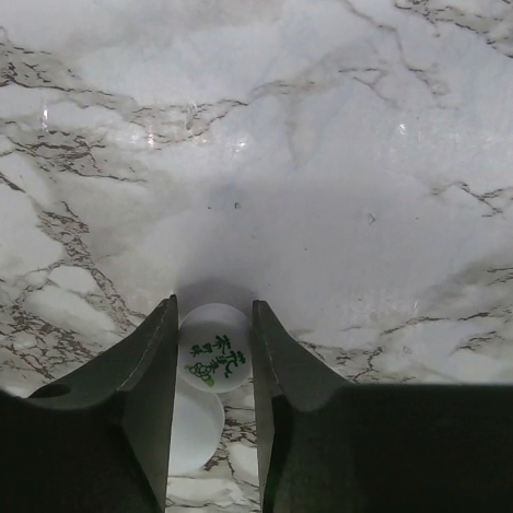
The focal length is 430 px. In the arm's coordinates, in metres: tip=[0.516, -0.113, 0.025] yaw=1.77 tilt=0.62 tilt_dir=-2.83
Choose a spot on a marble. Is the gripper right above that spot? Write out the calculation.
Marble: at (354, 158)
Going straight down, the gripper lands at: (216, 310)
Offset right in the picture ≈ 0.044 m
Offset up in the picture ≈ 0.052 m
Picture right, in the arm's axes = (cos(yaw), sin(yaw)) = (cos(1.77), sin(1.77)) = (-0.198, 0.980)
Picture up, in the arm's axes = (-sin(yaw), cos(yaw)) = (-0.980, -0.198)
Move = offset right · picture right + offset up · picture up = 0.044 · (-0.198, 0.980) + 0.052 · (-0.980, -0.198) = (-0.060, 0.033) m
New position = tip + move = (0.516, -0.113) + (-0.060, 0.033) = (0.456, -0.080) m
Distance to move = √((-0.060)² + 0.033²) = 0.068 m
Lined up (within 0.02 m)? 0.068 ≥ 0.02, so no
